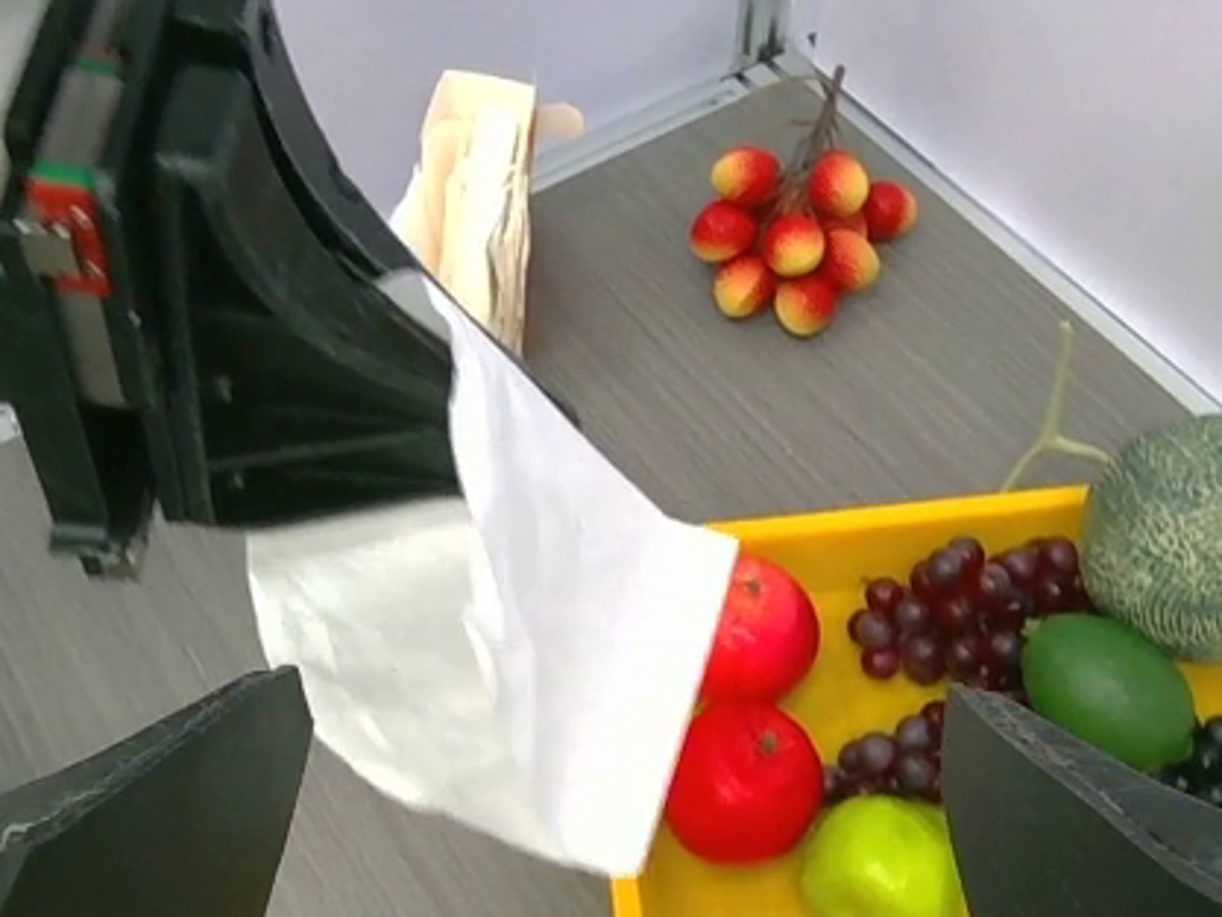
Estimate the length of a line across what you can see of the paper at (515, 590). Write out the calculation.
Physical span ≈ 8.3 cm
Endpoints: (389, 795), (600, 454)
Span in the image = √((600 − 389)² + (795 − 454)²) = 401 px
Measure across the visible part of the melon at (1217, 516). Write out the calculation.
Physical span ≈ 11.4 cm
Endpoints: (1217, 414), (1217, 660)
Span in the image = 660 − 414 = 246 px
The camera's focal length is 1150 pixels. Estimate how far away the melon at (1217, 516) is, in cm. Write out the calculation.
Distance from the camera = focal length × physical span ÷ span in the image = 1150 × 11.4 ÷ 246 = 53.3 cm
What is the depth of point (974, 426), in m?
0.707
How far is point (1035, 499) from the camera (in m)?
0.605
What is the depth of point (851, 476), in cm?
68.8
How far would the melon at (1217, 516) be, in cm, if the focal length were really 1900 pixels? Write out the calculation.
Distance from the camera = focal length × physical span ÷ span in the image = 1900 × 11.4 ÷ 246 = 88.0 cm
